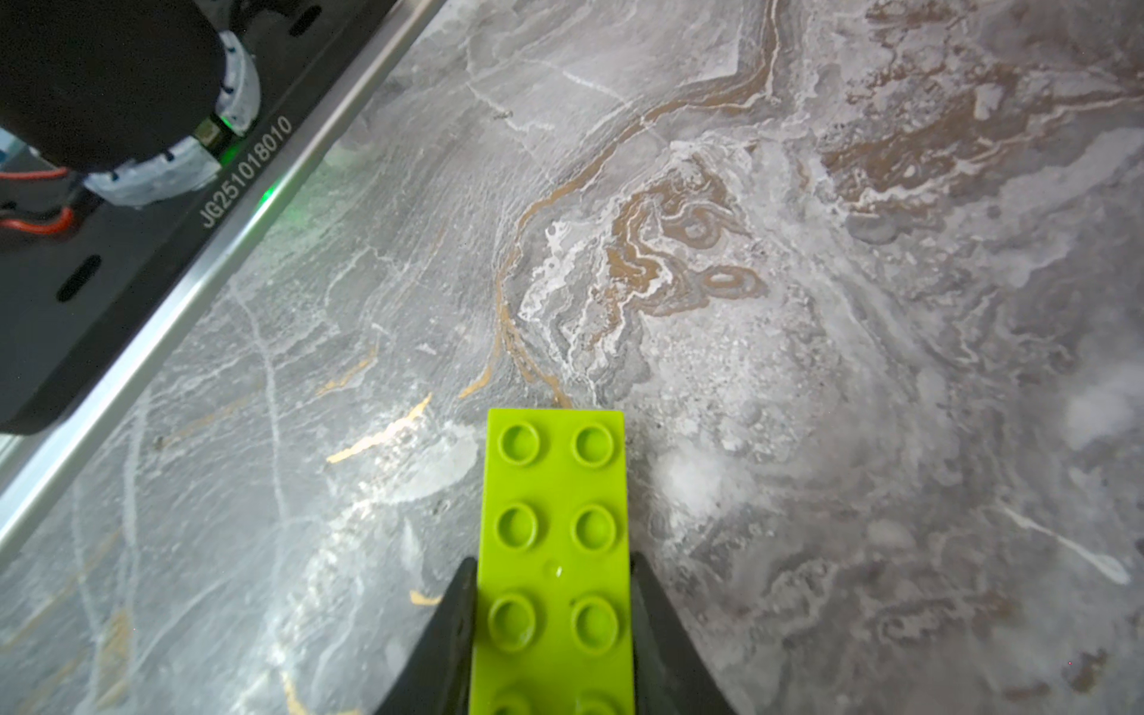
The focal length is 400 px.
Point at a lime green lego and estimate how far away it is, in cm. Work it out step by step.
Position in the image: (554, 569)
Opposite edges: (478, 562), (628, 562)
Size in the image = 628 - 478 = 150 px
Physical size ≈ 3.0 cm
Distance = focal length · physical size / size in the image = 400 · 3.0 / 150 = 8.0 cm
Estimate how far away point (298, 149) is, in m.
0.13
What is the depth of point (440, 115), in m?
0.14
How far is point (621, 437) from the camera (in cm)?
8.8
